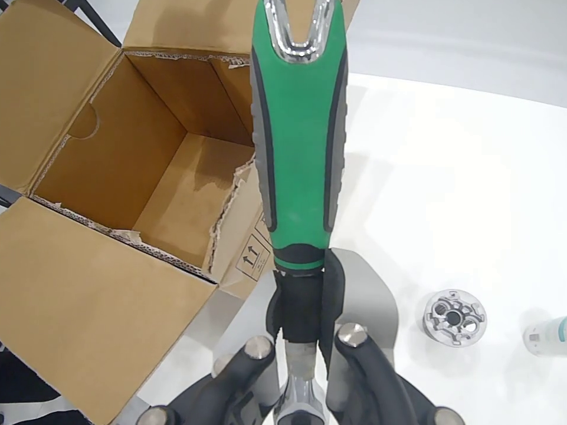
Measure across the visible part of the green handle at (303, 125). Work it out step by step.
Real span: about 2.7 cm
Edge pixels: (253, 125), (344, 125)
Span in the image = 344 - 253 = 91 px
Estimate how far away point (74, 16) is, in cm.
33.0
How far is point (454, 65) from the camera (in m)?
1.259
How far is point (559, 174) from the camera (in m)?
0.353
